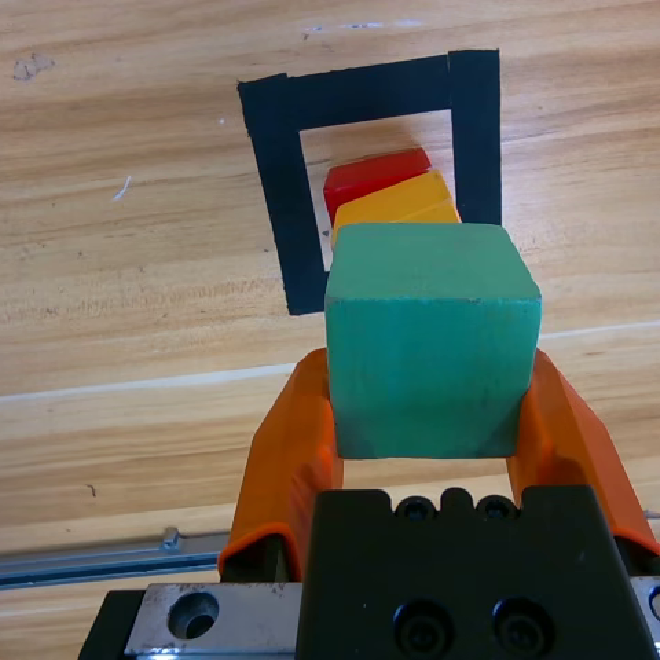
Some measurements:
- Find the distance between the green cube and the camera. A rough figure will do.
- roughly 0.10 metres
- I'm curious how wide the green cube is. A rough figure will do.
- roughly 0.04 metres
